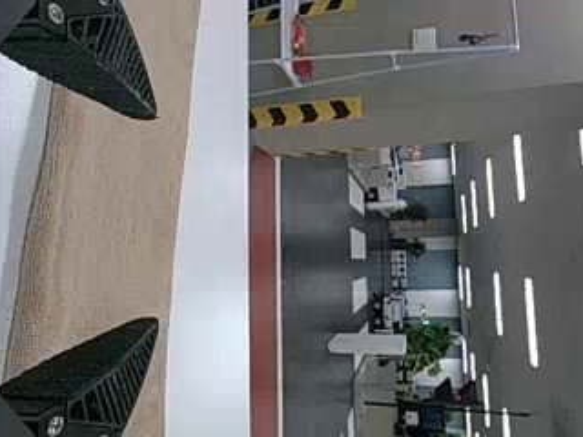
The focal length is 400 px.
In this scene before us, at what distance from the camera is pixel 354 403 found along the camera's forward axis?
6036mm

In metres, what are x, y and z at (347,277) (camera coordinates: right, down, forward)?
(0.871, 0.923, 6.143)

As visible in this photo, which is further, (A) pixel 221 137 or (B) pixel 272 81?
(B) pixel 272 81

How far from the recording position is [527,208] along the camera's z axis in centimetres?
570.2

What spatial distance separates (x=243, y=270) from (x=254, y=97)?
194.9 cm

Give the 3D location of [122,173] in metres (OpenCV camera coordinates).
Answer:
(-0.153, -0.041, 0.367)

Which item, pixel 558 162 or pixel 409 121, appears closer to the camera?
pixel 409 121

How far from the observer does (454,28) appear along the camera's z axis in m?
2.08

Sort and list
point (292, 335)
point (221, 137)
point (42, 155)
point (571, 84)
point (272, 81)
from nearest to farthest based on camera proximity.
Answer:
1. point (42, 155)
2. point (221, 137)
3. point (571, 84)
4. point (272, 81)
5. point (292, 335)

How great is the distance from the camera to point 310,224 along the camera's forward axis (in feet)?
13.78

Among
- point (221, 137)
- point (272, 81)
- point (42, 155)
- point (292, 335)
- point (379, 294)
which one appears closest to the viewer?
point (42, 155)

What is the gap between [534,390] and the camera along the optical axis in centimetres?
562.8

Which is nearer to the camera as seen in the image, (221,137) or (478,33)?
(221,137)

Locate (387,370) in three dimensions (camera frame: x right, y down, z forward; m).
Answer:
(2.100, 3.337, 8.559)

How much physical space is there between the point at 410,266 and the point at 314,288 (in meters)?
6.36

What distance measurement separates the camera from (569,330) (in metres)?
4.23

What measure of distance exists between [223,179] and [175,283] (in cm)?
17.6

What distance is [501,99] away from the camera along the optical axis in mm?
2046

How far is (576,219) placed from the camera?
12.846ft

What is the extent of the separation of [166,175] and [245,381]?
0.34 m

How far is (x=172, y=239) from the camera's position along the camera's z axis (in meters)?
0.44

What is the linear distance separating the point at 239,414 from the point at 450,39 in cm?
216.6

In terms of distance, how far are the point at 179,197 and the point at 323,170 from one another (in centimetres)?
453.6
